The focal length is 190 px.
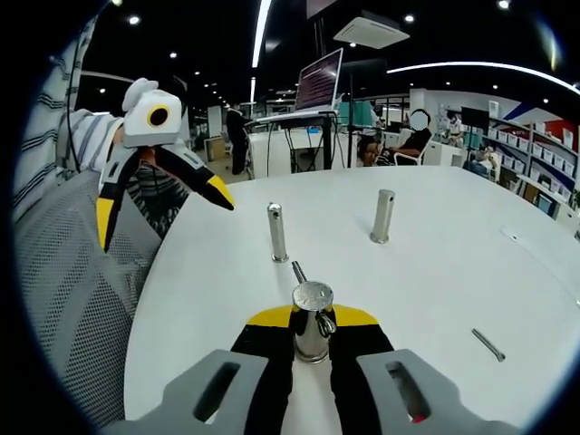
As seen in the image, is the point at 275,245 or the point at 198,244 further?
the point at 198,244

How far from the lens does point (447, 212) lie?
0.962 feet

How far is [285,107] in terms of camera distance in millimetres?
5062

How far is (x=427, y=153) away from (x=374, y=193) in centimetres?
312.1

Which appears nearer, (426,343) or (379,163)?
(426,343)

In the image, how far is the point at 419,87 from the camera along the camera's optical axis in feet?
12.554

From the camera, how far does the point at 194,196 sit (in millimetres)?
415

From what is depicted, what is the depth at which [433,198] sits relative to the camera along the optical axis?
355mm

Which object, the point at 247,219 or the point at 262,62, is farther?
the point at 262,62

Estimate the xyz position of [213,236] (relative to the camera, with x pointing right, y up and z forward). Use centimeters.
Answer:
(-12.8, -2.1, 25.5)

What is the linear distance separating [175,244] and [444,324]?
338 millimetres

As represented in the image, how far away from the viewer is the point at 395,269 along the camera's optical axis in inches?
7.25

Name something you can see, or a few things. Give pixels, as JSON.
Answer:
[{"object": "cotter pin", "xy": [298, 270]}]

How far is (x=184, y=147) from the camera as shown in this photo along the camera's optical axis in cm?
20.9

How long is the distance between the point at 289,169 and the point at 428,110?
4962 millimetres

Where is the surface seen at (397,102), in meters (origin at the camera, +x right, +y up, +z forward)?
(2.861, 3.582, 4.468)

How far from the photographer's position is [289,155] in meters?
1.914

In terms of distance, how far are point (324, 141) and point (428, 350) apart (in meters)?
0.796
